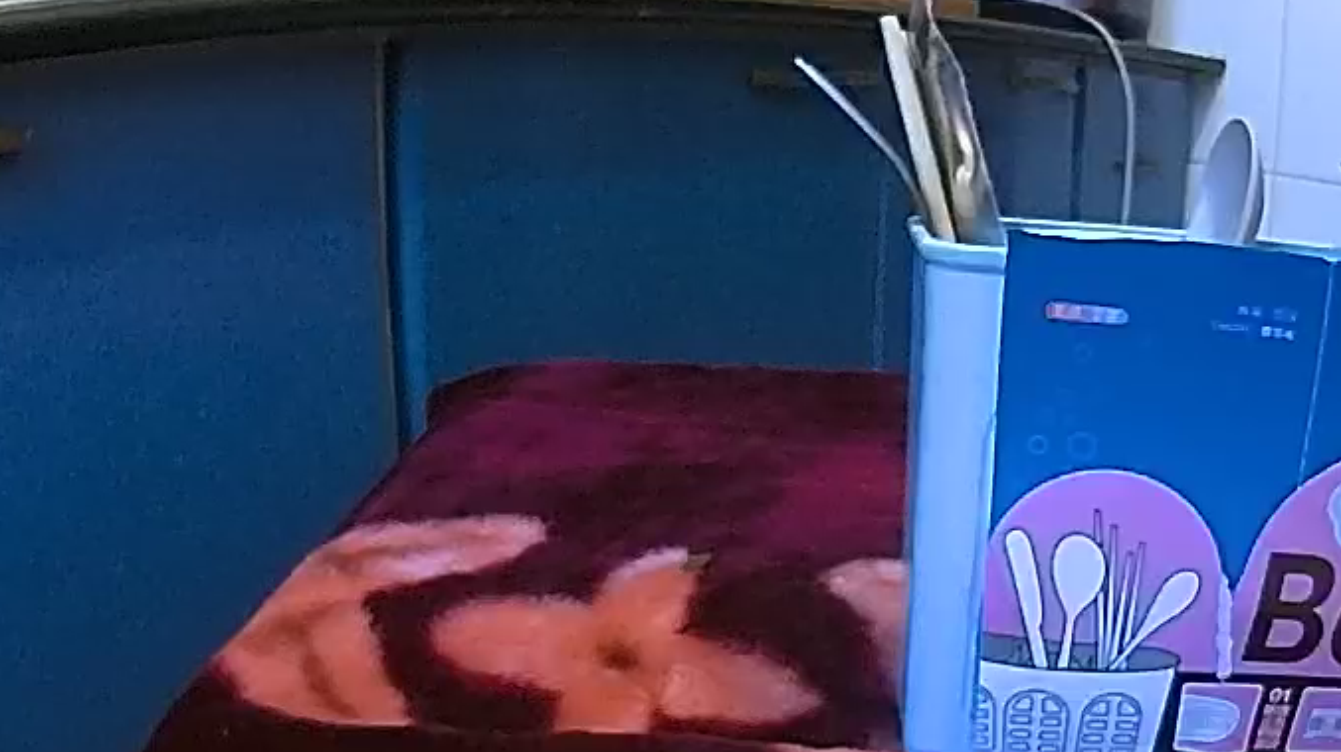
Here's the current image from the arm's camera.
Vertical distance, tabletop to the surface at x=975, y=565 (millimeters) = 44
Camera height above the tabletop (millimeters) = 147
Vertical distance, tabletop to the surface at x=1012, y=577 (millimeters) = 43
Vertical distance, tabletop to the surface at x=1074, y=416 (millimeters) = 78
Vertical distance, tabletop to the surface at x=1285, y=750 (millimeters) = 0
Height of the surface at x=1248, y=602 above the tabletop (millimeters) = 41
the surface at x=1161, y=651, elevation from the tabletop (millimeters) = 28
